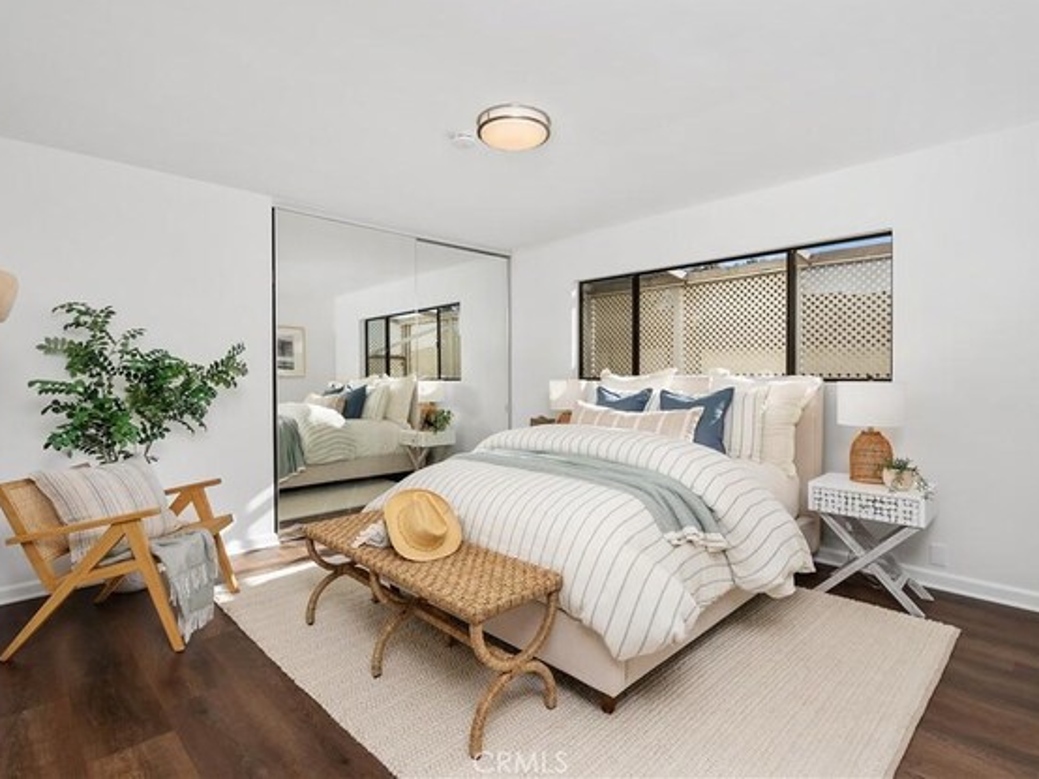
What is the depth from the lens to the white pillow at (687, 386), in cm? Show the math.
Edge pixels: (663, 386), (710, 387)
Real span across the line of sight ~ 32.1 cm
Span in pixels = sqrt((710 - 663)**2 + (387 - 386)**2) = 47 px
Focal length ~ 560 px
Distance = focal length * real span / span in pixels = 560 * 32.1 / 47 = 382.5 cm
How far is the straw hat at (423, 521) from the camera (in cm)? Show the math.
Edge pixels: (384, 525), (461, 525)
Real span across the line of sight ~ 31.4 cm
Span in pixels = 461 - 384 = 77 px
Distance = focal length * real span / span in pixels = 560 * 31.4 / 77 = 228.4 cm
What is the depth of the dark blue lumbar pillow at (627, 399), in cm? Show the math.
Edge pixels: (595, 398), (650, 400)
Real span across the line of sight ~ 36.0 cm
Span in pixels = sqrt((650 - 595)**2 + (400 - 398)**2) = 55 px
Distance = focal length * real span / span in pixels = 560 * 36.0 / 55 = 366.5 cm
